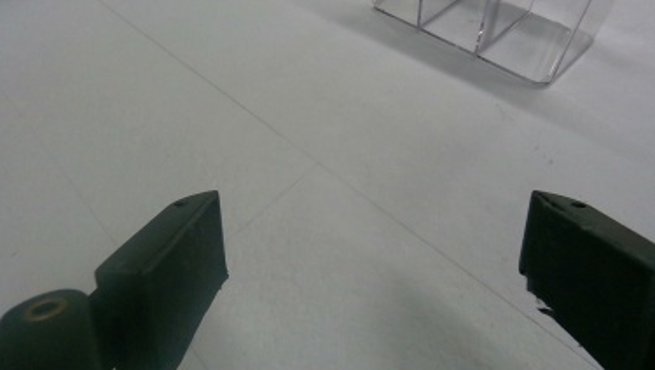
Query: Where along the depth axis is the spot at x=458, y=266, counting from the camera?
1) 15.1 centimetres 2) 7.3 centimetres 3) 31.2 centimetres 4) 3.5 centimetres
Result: 1
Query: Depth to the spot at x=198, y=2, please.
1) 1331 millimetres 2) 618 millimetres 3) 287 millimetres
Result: 3
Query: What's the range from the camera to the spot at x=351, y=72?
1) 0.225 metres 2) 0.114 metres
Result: 1
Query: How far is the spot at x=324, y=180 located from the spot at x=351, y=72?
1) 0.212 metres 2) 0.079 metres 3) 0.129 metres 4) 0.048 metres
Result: 2
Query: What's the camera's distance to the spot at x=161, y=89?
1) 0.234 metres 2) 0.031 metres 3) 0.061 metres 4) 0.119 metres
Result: 1
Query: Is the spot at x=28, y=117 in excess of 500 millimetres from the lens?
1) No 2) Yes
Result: 1
